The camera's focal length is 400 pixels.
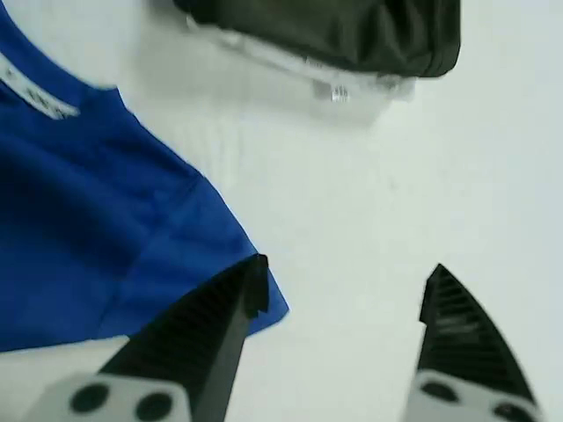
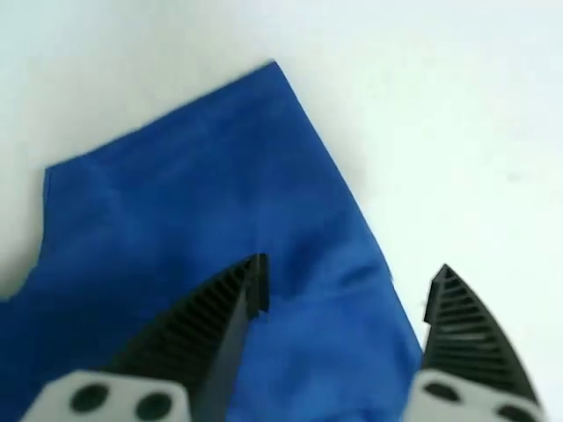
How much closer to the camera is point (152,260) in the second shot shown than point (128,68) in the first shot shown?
7.5 cm
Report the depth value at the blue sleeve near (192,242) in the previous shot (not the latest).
23.8 cm
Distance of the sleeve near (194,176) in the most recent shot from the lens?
16.0 cm
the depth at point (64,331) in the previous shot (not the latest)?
21.2 cm
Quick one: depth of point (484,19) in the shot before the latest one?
32.3 cm
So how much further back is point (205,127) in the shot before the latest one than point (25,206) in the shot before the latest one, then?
3.2 cm
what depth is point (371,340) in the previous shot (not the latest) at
27.7 cm
